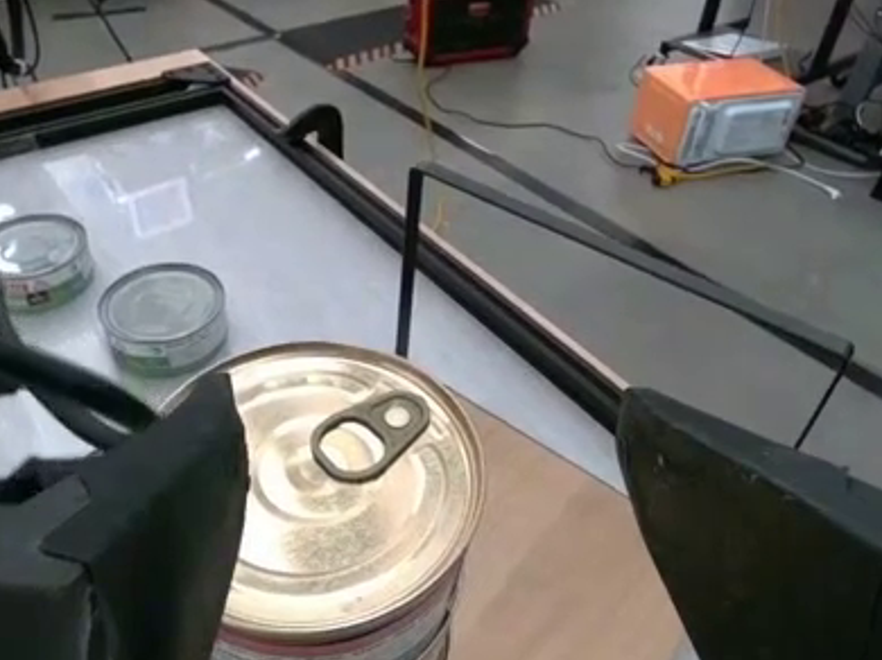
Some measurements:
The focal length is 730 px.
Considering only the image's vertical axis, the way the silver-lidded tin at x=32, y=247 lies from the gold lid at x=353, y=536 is up.
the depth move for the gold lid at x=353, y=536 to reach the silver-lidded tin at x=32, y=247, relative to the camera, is farther
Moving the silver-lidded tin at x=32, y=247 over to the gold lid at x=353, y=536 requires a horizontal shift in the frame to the right.
